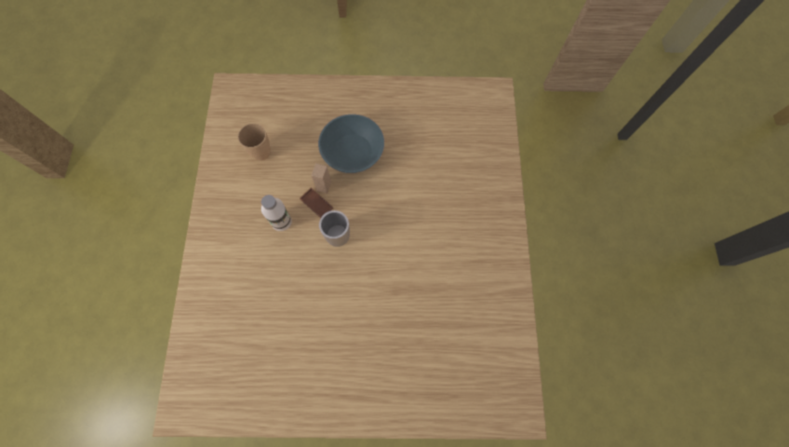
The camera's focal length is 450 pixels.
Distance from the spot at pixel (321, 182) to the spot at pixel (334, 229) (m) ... 0.12 m
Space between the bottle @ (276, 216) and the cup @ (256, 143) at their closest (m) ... 0.14 m
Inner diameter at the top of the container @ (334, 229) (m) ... 0.06 m
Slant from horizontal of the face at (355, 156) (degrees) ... 0 deg
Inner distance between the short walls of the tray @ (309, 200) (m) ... 0.07 m
